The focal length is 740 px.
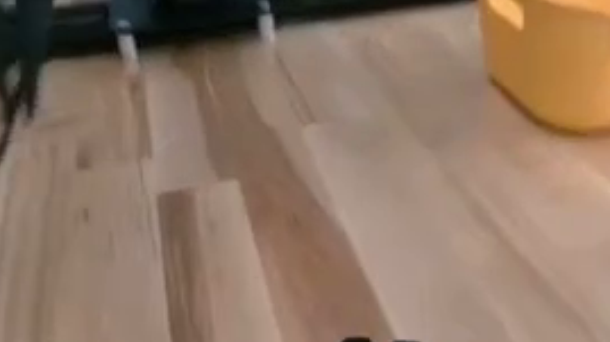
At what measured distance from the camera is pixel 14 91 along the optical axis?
35.0 cm

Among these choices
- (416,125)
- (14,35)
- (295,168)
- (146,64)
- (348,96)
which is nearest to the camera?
(14,35)

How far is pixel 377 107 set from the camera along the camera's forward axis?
0.468 m

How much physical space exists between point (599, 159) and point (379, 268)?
14.9 centimetres

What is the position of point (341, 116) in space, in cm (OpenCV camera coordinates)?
(2.3, -3.3, 46.2)

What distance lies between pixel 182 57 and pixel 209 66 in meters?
0.029

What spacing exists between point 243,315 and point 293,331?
0.95 inches

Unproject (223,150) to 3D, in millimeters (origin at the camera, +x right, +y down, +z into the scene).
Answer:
(-47, -11, 435)

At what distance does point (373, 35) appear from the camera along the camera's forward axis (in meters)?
0.577

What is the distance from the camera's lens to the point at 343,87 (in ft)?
1.635

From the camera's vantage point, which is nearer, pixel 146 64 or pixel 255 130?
pixel 255 130

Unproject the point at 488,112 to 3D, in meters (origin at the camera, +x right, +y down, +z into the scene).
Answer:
(0.112, -0.035, 0.451)

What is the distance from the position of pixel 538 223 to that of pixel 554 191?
0.100ft

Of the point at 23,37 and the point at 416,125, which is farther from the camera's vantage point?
the point at 416,125

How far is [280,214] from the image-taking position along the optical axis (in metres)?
0.371

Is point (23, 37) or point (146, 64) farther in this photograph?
point (146, 64)

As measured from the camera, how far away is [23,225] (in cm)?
37.9

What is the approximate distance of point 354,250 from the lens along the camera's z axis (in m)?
0.342

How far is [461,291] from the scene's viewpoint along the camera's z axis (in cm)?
31.1

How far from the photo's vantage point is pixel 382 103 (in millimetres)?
474

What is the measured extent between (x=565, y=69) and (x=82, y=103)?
30.8 centimetres

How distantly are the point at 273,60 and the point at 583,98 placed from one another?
228mm

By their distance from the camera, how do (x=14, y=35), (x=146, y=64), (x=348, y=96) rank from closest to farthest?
(x=14, y=35) → (x=348, y=96) → (x=146, y=64)
